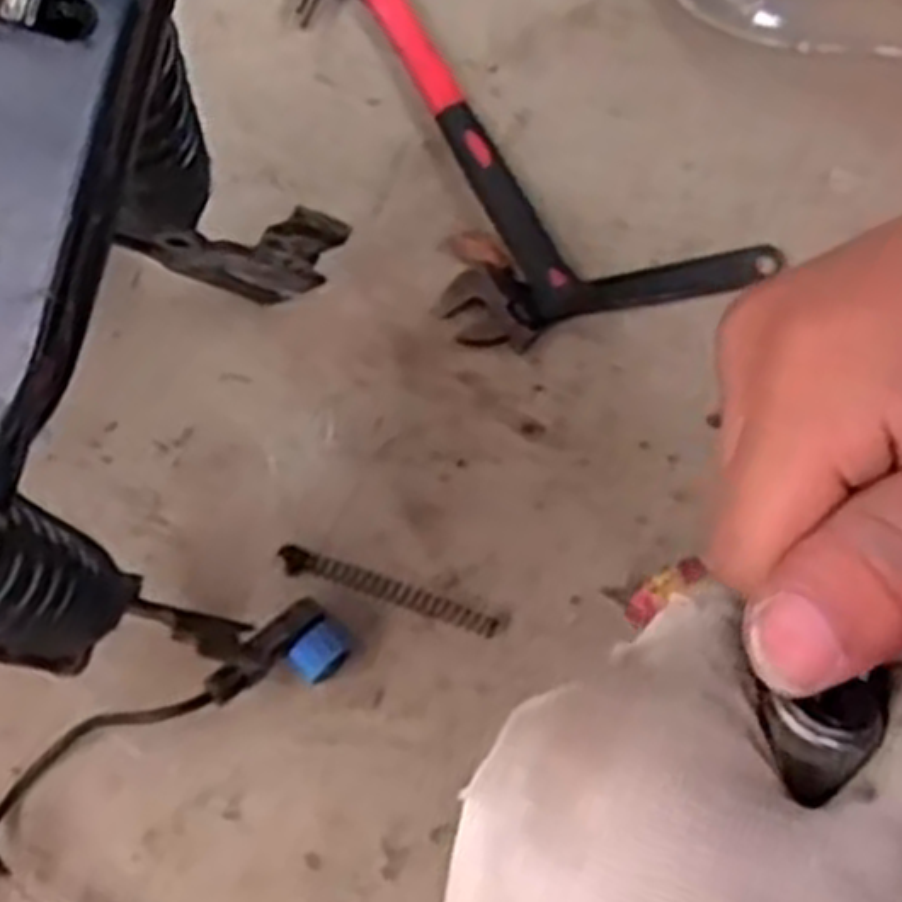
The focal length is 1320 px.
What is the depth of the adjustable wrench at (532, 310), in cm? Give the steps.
Opposite edges: (446, 288), (779, 271)
Real span parallel to the image plane ~ 19.8 cm
Span in the image = sqrt((779 - 446)**2 + (288 - 271)**2) = 333 px
Distance from the camera = focal length * real span / span in the image = 1320 * 19.8 / 333 = 78.5 cm
